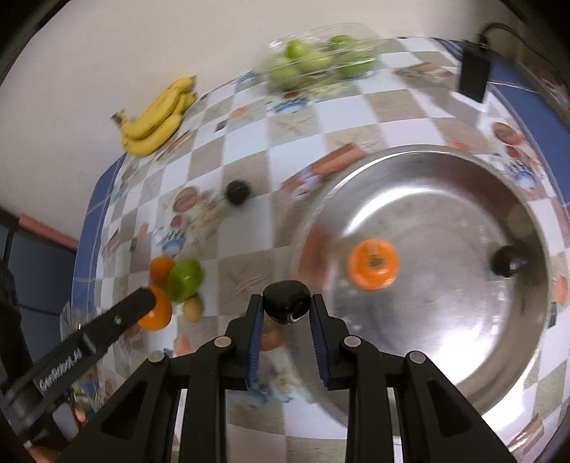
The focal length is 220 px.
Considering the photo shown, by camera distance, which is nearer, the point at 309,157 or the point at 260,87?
the point at 309,157

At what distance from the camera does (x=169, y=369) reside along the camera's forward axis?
2.46 inches

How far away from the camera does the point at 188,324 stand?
0.219m

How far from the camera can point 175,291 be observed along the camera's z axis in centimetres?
20.4

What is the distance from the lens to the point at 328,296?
0.170 metres

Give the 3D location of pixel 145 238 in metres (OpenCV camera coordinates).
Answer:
(-0.220, -0.010, 0.296)

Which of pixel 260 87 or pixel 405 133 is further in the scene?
pixel 260 87

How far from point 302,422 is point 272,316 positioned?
122 mm

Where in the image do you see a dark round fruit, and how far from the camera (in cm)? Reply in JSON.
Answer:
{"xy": [286, 302], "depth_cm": 11.3}

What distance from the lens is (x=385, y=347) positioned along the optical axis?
5.66 inches

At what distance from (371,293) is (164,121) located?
18.03 inches

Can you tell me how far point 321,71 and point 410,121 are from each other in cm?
13.8

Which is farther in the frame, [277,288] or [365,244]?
[365,244]

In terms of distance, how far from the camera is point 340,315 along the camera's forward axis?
0.539 feet

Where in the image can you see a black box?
[474, 77]

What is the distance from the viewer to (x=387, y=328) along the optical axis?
0.148m

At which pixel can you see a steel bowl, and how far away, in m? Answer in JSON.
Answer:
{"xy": [463, 321], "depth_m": 0.123}

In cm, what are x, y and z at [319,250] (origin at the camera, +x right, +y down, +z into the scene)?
(2.7, 0.4, 17.0)

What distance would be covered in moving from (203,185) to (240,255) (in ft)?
0.394

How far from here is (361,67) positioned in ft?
0.680
